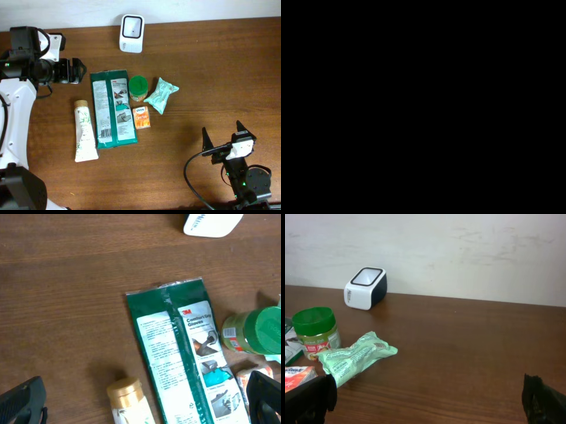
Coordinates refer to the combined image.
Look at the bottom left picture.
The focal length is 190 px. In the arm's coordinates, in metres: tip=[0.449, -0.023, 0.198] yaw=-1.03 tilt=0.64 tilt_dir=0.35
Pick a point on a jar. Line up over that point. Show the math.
Jar: pixel (263, 330)
Going straight down, the gripper lands at: (121, 362)
Error right in the picture ≈ 0.182 m
Error up in the picture ≈ 0.047 m
Picture right, in the arm's axes = (cos(yaw), sin(yaw)) = (cos(-1.03), sin(-1.03)) = (0.515, -0.857)
Picture up, in the arm's axes = (-sin(yaw), cos(yaw)) = (0.857, 0.515)
Move = error right · picture right + error up · picture up = 0.182 · (0.515, -0.857) + 0.047 · (0.857, 0.515) = (0.134, -0.132) m
Target = tip + move = (0.449, -0.023) + (0.134, -0.132) = (0.583, -0.155) m
Length of the move = √(0.134² + (-0.132)²) = 0.188 m
Already lined up (within 0.02 m)? 0.188 ≥ 0.02, so no
